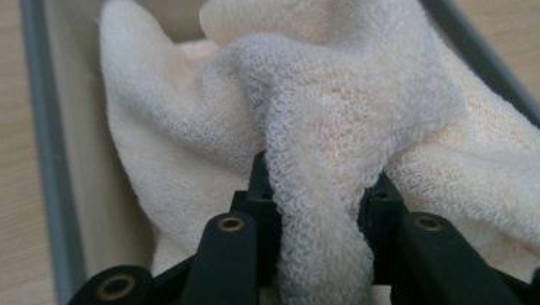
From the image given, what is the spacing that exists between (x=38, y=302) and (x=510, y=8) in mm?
432

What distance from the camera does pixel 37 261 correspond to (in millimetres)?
184

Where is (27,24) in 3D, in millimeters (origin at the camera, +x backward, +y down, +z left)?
(-136, -54, 102)

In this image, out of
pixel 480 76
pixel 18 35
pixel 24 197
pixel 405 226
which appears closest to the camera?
pixel 405 226

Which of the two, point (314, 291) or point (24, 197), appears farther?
point (24, 197)

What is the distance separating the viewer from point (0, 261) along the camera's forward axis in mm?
183

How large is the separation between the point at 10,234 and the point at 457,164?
23.4 cm

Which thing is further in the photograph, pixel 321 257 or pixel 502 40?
pixel 502 40

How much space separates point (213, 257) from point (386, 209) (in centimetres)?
4.3

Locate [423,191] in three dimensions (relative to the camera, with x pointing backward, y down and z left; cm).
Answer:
(-9.1, 1.2, -4.5)

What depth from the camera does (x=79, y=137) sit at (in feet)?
0.449

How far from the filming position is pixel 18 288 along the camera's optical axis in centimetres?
17.8

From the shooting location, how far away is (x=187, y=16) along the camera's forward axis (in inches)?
9.03

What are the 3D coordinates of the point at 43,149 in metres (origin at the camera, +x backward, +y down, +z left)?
(-0.112, -0.001, 0.079)

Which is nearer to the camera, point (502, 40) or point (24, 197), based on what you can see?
point (24, 197)

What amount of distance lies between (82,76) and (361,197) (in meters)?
0.159

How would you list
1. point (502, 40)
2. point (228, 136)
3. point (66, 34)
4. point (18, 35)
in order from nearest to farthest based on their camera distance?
point (228, 136) < point (66, 34) < point (18, 35) < point (502, 40)

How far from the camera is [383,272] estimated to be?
0.256ft

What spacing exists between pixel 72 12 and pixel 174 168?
0.118 meters

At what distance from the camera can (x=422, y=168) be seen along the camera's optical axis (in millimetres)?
90

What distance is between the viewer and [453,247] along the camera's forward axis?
0.063 m

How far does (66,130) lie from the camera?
0.420 feet

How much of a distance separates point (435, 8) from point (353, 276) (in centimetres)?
15.3
